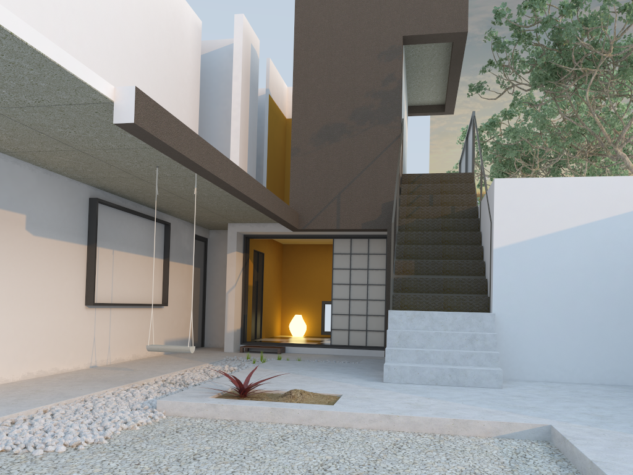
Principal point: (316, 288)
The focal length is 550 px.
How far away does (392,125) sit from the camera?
335 inches

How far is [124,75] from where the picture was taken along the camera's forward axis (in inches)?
284

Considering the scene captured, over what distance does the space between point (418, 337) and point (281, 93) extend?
26.2 ft

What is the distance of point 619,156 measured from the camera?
25.2ft

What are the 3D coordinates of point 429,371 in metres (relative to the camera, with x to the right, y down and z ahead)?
(1.13, 0.82, 5.46)

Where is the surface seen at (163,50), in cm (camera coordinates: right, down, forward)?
(-232, -362, 829)

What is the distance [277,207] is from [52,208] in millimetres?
2833

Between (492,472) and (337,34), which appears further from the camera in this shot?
(337,34)

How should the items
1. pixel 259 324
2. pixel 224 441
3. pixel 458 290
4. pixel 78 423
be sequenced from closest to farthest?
1. pixel 224 441
2. pixel 78 423
3. pixel 458 290
4. pixel 259 324

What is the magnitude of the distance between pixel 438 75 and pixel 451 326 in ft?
20.6

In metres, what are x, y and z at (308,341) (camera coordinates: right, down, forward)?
(-0.16, 1.01, 10.57)

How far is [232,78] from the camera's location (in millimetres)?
9371

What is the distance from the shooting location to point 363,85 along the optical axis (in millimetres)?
8621

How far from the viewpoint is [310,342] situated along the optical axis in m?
10.2

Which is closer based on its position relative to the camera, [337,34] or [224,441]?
[224,441]

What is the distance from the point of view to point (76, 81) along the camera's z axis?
3419 mm

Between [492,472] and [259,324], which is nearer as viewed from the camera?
[492,472]

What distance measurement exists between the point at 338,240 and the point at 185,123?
10.6 feet

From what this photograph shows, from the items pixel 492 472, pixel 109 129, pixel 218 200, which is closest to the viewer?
pixel 492 472

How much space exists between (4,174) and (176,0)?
5.01 m

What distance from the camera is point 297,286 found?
12.3 m

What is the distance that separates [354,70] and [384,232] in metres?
2.61

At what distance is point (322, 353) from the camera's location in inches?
365
